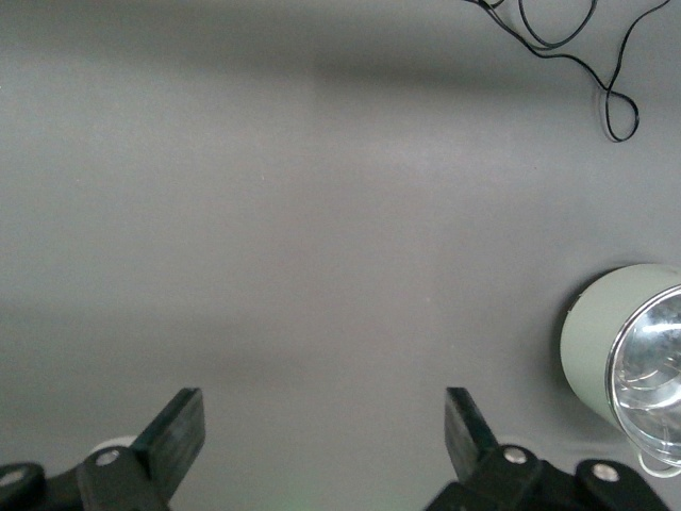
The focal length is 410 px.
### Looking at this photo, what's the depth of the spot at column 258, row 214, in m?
The distance from the camera to the spot at column 258, row 214 comes out to 0.617m.

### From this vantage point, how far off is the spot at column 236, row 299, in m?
In this image, the depth of the spot at column 236, row 299 is roughly 0.634m.

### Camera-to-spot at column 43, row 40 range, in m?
From where the picture was taken, the spot at column 43, row 40 is about 0.582m away.

